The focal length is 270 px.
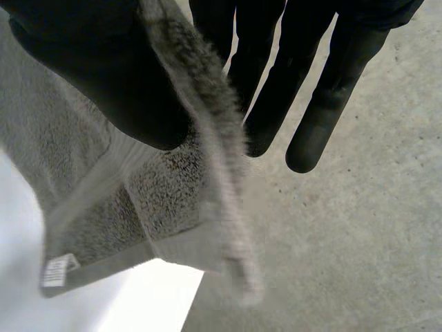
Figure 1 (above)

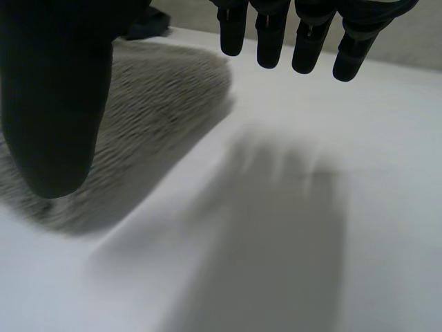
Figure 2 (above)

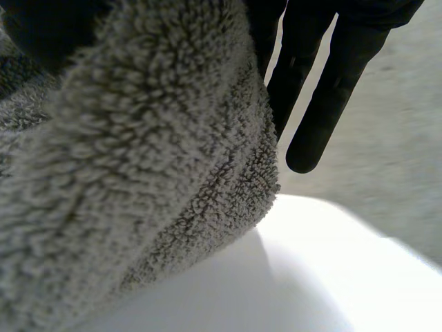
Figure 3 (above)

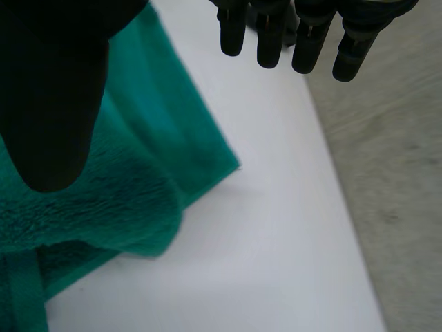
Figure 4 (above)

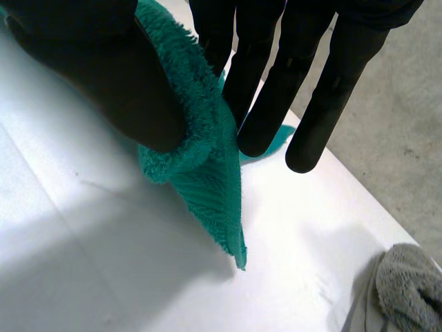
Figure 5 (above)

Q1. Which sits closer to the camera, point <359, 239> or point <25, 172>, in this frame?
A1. point <25, 172>

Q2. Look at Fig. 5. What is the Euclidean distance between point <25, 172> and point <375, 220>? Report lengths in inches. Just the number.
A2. 20.2

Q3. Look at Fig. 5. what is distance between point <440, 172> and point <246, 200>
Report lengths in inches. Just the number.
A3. 17.5

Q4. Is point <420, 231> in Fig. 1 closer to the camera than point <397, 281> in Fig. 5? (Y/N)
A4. N.

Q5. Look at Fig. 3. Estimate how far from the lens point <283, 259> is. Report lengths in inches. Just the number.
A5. 9.4

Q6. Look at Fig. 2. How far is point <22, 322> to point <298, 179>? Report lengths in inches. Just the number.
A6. 6.9

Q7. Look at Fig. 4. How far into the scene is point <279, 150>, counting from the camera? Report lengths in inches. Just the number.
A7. 17.0

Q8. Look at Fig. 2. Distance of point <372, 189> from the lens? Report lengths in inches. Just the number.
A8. 7.7

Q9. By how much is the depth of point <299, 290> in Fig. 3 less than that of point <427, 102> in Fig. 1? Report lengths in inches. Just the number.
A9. 15.6

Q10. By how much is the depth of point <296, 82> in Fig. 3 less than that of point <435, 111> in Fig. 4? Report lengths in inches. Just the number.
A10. 13.7

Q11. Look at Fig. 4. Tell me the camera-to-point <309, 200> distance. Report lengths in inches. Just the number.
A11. 17.5

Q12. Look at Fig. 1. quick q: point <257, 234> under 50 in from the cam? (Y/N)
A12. Y.

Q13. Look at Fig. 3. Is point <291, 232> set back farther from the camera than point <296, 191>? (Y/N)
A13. N.

